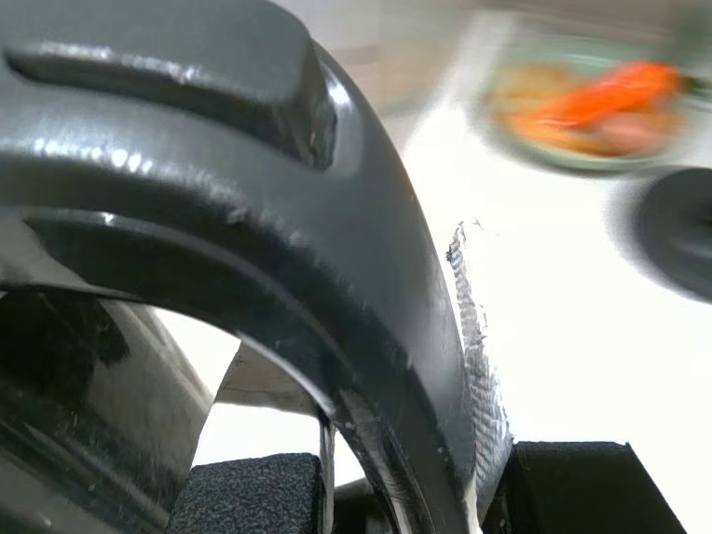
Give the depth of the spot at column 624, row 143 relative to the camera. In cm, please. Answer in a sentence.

The estimated depth of the spot at column 624, row 143 from the camera is 53.8 centimetres.

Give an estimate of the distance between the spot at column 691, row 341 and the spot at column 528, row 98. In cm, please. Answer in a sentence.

The estimated distance from the spot at column 528, row 98 to the spot at column 691, row 341 is 28.5 centimetres.

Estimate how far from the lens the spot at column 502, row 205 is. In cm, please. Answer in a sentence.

The camera is separated from the spot at column 502, row 205 by 53.3 centimetres.

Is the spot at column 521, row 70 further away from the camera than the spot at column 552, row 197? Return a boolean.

True

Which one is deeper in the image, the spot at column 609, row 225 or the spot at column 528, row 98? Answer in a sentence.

From the camera's viewpoint, the farther of the spot at column 528, row 98 and the spot at column 609, row 225 is the spot at column 528, row 98.

